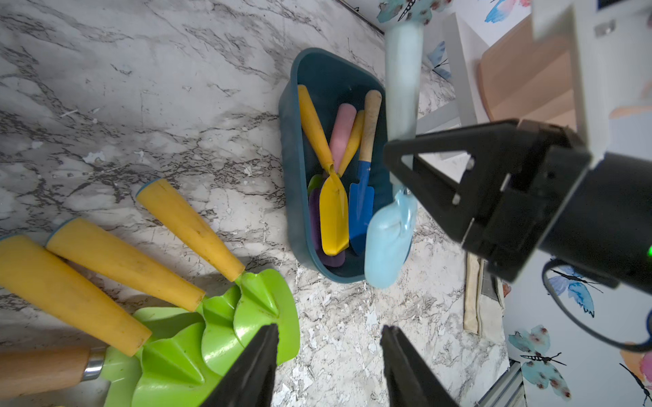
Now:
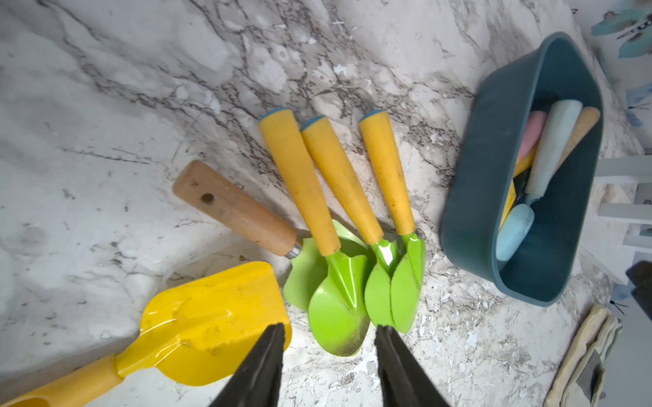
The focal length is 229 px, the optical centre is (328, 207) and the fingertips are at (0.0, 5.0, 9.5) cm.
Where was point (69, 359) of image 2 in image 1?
out of view
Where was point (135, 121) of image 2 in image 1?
out of view
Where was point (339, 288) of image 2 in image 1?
[168, 374]
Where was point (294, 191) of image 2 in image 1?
[56, 315]
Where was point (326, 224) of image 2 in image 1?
[115, 326]
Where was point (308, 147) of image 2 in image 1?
[63, 257]
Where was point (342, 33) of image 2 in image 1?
[80, 120]
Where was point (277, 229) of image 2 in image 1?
[44, 368]
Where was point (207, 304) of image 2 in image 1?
out of view
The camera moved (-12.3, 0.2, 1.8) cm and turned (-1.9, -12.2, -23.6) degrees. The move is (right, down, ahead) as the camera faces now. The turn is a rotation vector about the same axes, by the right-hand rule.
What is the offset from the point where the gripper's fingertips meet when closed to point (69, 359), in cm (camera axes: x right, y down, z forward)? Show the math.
Same point in image 1: out of view, so can't triangulate
Depth ≈ 13.4 cm
Right of the camera ≈ -15.3 cm
Down from the camera ≈ 8.4 cm
From the fingertips = (right, down, depth) − fingertips = (-15.3, 8.4, 13.4) − (0.0, 5.0, 9.5) = (-15.3, 3.4, 3.9) cm
Between the fingers? no
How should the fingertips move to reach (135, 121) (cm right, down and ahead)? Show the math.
Same point in image 1: out of view, so can't triangulate
Depth ≈ 13.9 cm
Right of the camera ≈ -11.8 cm
Down from the camera ≈ -4.9 cm
From the fingertips = (right, down, depth) − fingertips = (-11.8, -4.9, 13.9) − (0.0, 5.0, 9.5) = (-11.8, -9.9, 4.4) cm
Between the fingers? no
